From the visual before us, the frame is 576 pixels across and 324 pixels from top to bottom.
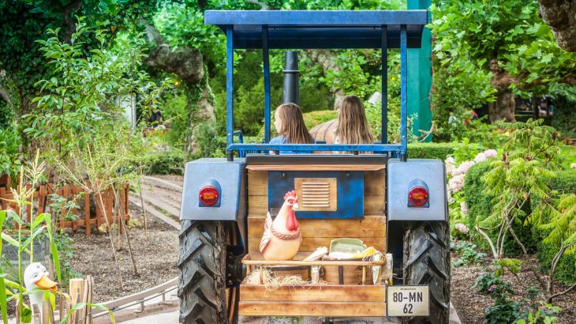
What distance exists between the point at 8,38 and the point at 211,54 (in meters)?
12.7

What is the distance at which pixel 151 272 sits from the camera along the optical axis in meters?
8.71

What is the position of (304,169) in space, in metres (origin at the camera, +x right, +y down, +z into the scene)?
(0.10, 0.05, 4.90)

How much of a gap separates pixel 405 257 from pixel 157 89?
15.5ft

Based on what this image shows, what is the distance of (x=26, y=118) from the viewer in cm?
813

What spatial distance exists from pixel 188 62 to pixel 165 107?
190 inches

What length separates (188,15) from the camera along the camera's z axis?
19.6 metres

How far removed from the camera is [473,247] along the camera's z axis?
9.12 m

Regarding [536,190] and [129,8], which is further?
[129,8]

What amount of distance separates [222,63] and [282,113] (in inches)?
660

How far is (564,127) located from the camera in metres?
35.0

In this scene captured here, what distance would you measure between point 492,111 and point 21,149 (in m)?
22.2

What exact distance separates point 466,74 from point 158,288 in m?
10.4

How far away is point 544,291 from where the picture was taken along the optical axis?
618cm

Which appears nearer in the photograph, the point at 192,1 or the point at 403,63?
the point at 403,63

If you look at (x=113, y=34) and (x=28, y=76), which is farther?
(x=113, y=34)

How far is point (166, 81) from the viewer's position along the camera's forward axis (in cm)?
862

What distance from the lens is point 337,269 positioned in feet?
16.0

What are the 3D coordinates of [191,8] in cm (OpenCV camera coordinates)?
(-236, -374, 1845)

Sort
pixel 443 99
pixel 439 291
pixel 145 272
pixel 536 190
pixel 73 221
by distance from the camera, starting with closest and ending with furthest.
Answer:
pixel 439 291, pixel 536 190, pixel 145 272, pixel 73 221, pixel 443 99

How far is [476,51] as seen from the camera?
25.4 ft

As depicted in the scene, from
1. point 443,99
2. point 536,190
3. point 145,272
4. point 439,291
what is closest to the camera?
point 439,291

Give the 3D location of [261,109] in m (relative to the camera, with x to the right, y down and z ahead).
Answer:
(-0.92, -1.82, 26.31)
